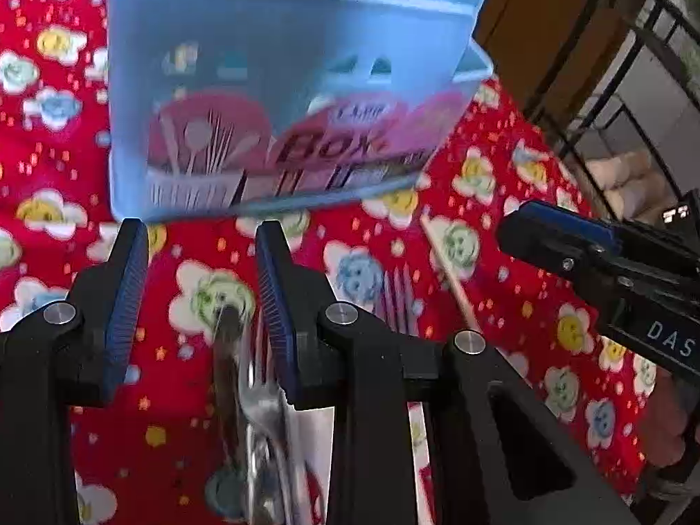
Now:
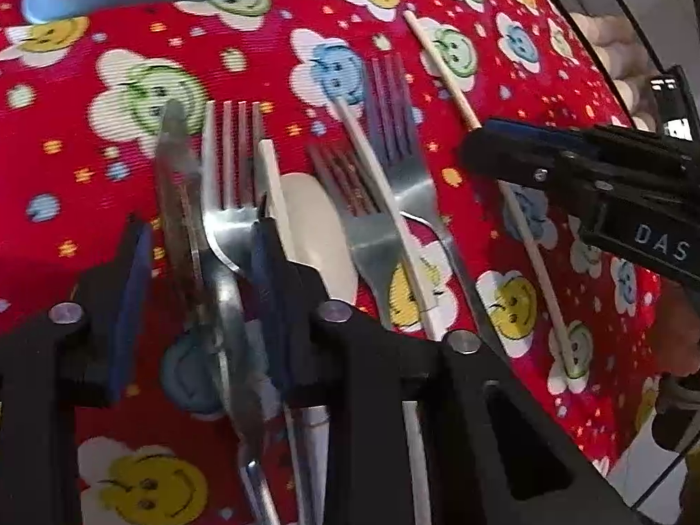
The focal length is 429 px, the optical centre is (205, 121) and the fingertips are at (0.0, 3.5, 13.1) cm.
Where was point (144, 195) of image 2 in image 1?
[203, 370]
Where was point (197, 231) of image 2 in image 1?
[240, 398]
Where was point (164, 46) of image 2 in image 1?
[226, 261]
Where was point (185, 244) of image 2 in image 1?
[231, 406]
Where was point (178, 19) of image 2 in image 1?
[238, 236]
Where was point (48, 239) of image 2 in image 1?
[132, 397]
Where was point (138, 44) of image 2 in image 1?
[206, 258]
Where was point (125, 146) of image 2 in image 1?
[192, 336]
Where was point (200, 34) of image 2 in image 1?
[254, 251]
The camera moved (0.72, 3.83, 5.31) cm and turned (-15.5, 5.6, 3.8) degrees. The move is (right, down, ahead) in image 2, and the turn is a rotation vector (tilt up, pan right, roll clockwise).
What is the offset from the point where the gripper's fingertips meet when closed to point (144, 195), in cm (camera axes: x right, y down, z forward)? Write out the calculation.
Same point in image 1: (203, 370)
Lens distortion: too large to triangulate
Estimated depth ≈ 13.1 cm
Right of the camera = (x − centre x) × depth / focal length = (144 − 205) × 13.1 / 429 = -1.9 cm
Down from the camera = (y − centre y) × depth / focal length = (195 − 121) × 13.1 / 429 = 2.3 cm
Offset = (right, down, depth) − fingertips = (-1.9, 2.3, 13.1) − (0.0, 3.5, 13.1) = (-1.9, -1.2, 0.0) cm
If I closed now, would that point be between the fingertips? maybe
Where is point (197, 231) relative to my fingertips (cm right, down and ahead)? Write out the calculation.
Same point in image 1: (240, 398)
Lens distortion: too large to triangulate
Estimated depth ≈ 12.7 cm
Right of the camera = (x − centre x) × depth / focal length = (197 − 205) × 12.7 / 429 = -0.2 cm
Down from the camera = (y − centre y) × depth / focal length = (231 − 121) × 12.7 / 429 = 3.3 cm
Offset = (right, down, depth) − fingertips = (-0.2, 3.3, 12.7) − (0.0, 3.5, 13.1) = (-0.2, -0.2, -0.4) cm
If I closed now, would that point be between the fingertips? yes
